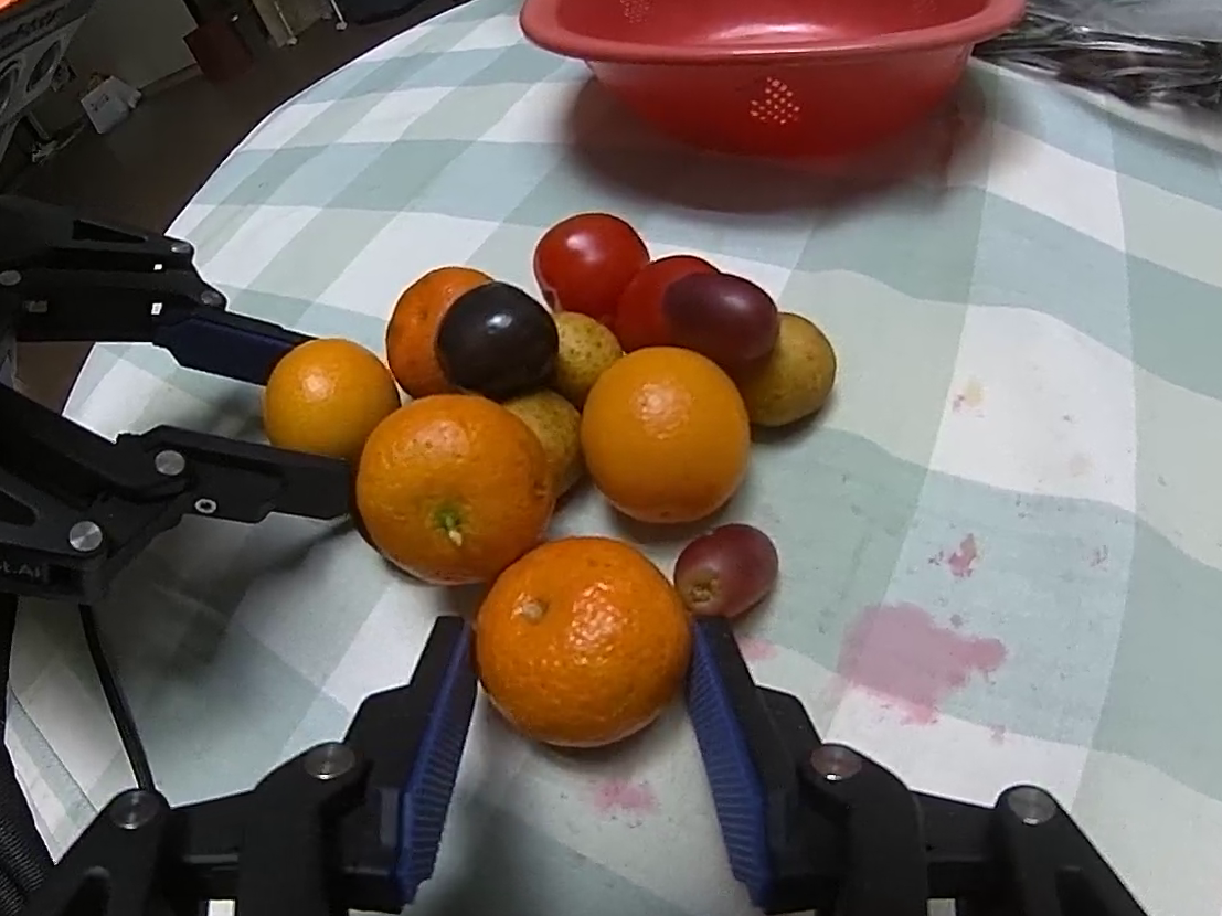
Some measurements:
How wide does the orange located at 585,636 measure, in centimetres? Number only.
3.6

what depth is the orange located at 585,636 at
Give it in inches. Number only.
4.2

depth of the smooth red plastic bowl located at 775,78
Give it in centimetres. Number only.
17.0

